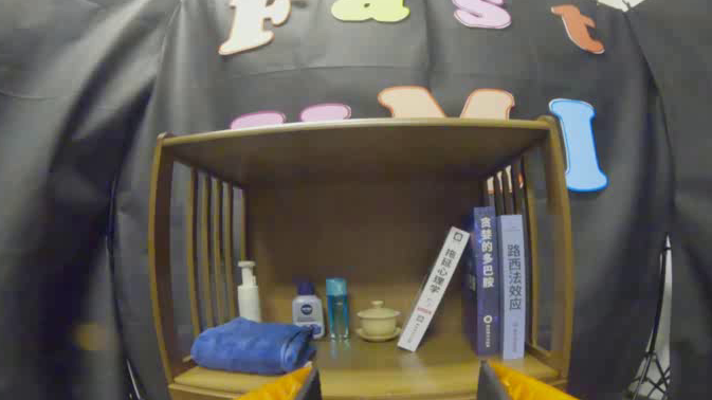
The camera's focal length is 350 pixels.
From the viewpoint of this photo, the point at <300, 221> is 0.754 meters away.
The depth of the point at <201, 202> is 0.586 meters.
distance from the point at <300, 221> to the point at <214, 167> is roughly 0.253 meters
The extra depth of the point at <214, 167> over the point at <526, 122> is 0.152 meters.
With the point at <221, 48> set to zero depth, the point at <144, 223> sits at -0.189 meters.
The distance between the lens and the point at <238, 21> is 0.955 meters.
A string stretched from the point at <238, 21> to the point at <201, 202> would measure 0.783 meters.
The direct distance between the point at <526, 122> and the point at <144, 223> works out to 0.842 meters.
